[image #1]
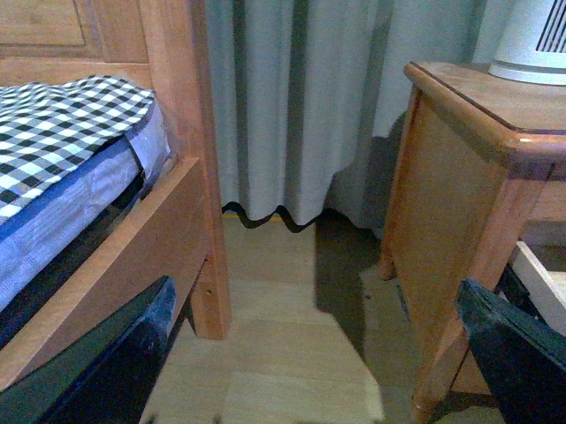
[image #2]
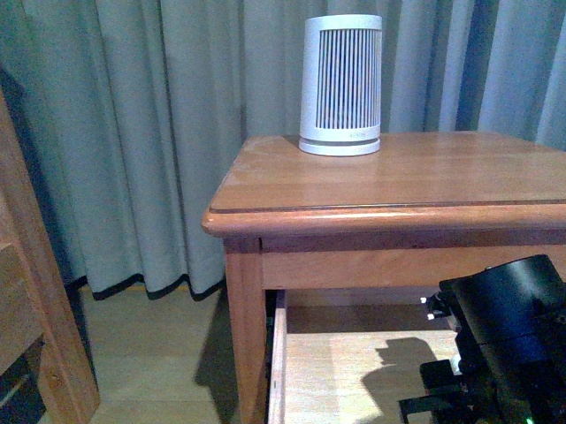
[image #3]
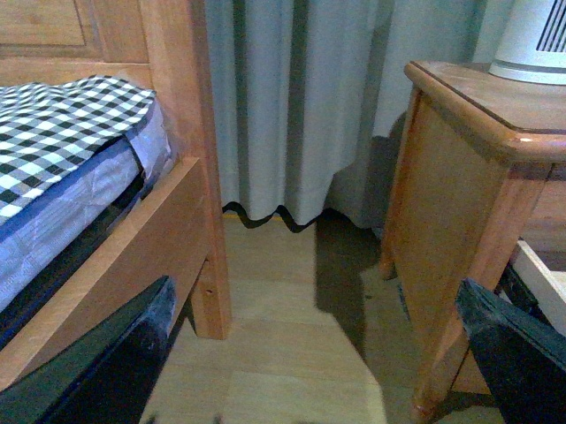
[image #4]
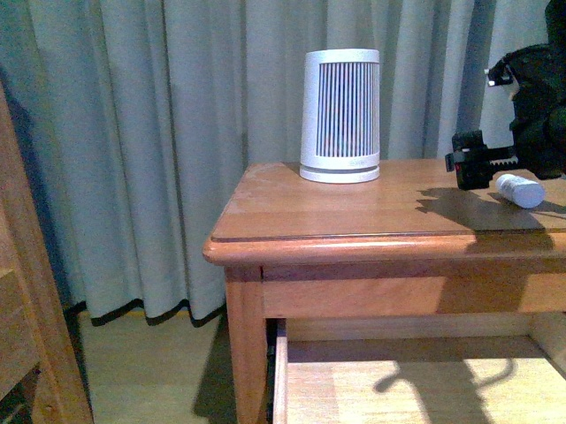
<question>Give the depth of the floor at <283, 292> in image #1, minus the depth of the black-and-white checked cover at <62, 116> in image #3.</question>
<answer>19.2 inches.</answer>
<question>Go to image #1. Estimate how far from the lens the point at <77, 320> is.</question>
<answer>9.7 inches.</answer>
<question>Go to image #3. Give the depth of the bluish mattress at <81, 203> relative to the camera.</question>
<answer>11.5 inches.</answer>
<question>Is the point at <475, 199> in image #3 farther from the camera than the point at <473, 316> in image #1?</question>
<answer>Yes.</answer>
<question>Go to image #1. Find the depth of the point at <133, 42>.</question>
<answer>16.3 inches.</answer>
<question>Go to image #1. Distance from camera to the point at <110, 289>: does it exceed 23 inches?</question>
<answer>No.</answer>
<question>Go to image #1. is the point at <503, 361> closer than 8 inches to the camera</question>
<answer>Yes.</answer>
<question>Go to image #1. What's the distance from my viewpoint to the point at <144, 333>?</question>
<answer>3.3 inches.</answer>
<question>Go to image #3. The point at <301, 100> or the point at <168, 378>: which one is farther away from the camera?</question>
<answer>The point at <301, 100>.</answer>
